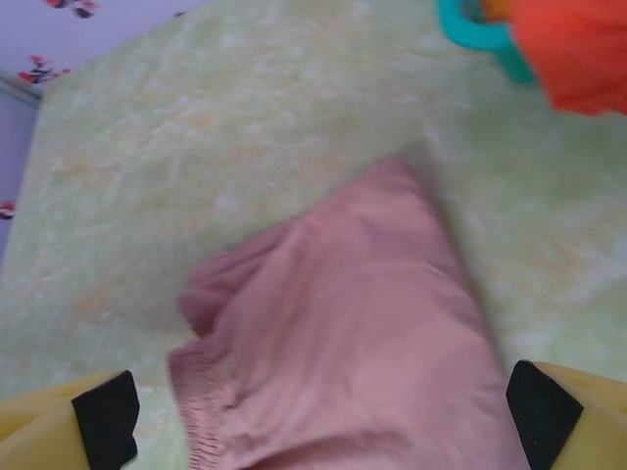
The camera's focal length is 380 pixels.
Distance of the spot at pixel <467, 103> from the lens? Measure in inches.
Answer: Roughly 12.4 inches
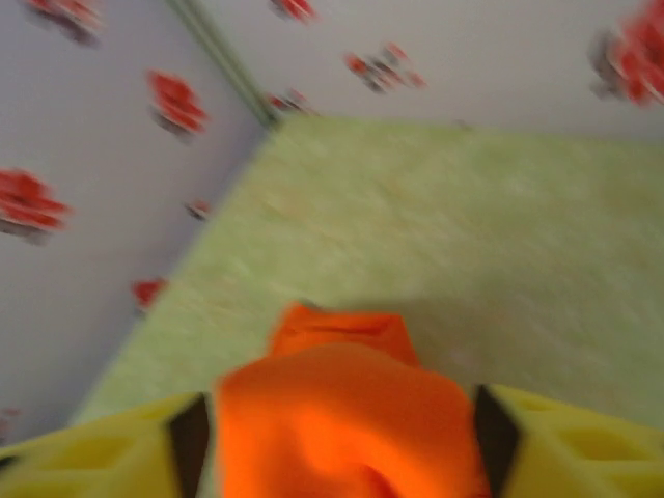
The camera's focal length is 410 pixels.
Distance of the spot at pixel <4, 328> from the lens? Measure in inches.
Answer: Roughly 22.3 inches
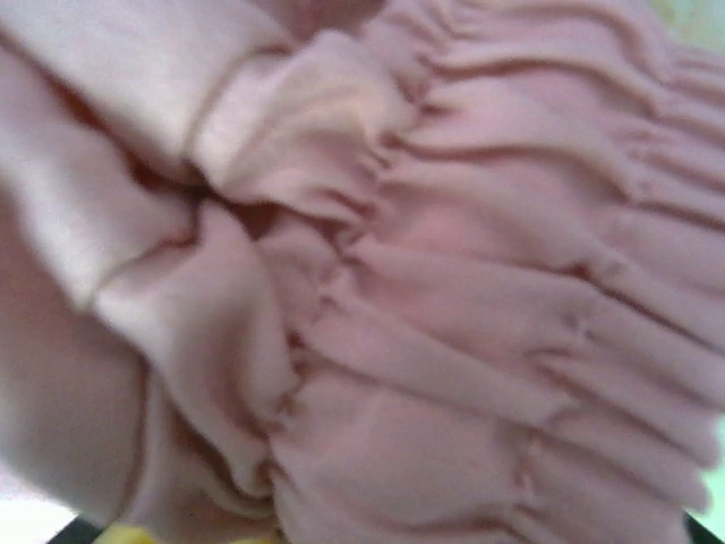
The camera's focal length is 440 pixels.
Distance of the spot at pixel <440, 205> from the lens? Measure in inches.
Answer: Roughly 2.7 inches
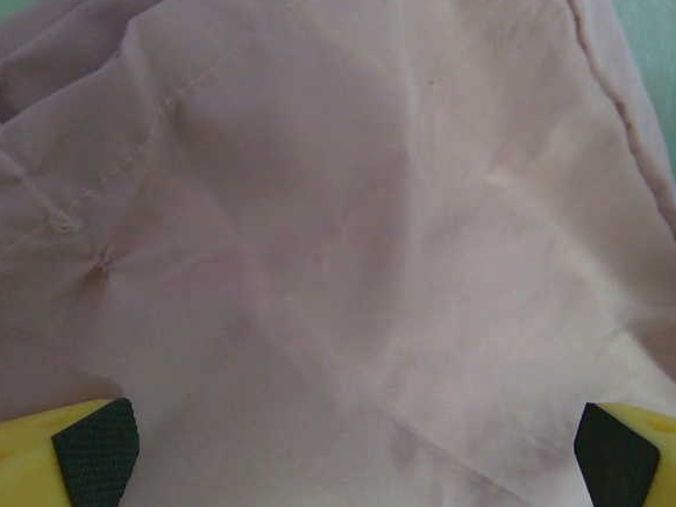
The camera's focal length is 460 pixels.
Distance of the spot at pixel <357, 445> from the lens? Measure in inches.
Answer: Roughly 5.9 inches
